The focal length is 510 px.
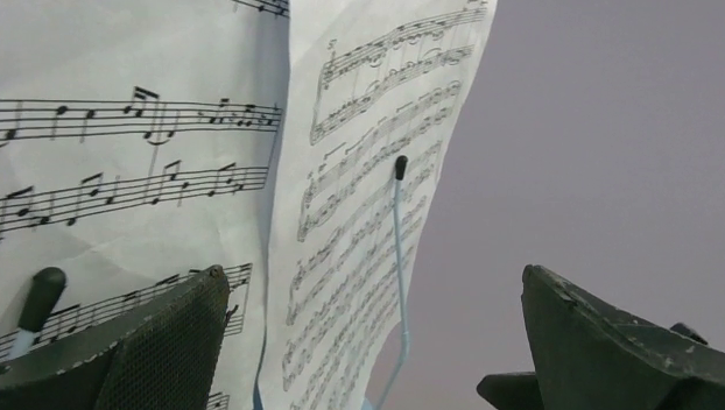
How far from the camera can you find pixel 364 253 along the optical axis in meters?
0.28

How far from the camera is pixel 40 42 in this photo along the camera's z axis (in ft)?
0.28

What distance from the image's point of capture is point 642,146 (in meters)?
0.62

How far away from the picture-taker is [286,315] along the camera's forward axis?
0.682ft

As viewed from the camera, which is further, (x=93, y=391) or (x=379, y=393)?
(x=379, y=393)

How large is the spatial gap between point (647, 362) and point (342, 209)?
0.16 metres

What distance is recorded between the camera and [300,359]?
0.24 meters

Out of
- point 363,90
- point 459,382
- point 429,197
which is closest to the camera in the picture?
point 363,90

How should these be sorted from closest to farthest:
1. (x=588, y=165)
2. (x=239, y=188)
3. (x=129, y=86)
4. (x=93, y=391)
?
(x=93, y=391) < (x=129, y=86) < (x=239, y=188) < (x=588, y=165)

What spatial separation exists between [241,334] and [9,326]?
0.269 feet

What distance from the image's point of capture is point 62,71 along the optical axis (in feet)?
0.30

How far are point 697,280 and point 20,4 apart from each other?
70.1cm

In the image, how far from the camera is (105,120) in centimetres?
10.6

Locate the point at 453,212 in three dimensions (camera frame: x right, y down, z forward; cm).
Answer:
(13.6, 1.1, 74.3)

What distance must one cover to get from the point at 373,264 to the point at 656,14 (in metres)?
0.54

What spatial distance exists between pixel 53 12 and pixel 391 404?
32.00 inches

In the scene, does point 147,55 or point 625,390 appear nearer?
point 625,390

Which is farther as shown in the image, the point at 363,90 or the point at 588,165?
the point at 588,165

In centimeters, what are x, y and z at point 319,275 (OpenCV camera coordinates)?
(-1.9, 3.2, 22.9)

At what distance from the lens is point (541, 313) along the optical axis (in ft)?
0.42

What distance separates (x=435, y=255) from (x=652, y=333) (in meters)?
0.67

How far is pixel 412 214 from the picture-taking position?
0.34 metres

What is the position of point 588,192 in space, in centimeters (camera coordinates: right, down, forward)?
(29.6, -1.6, 65.2)
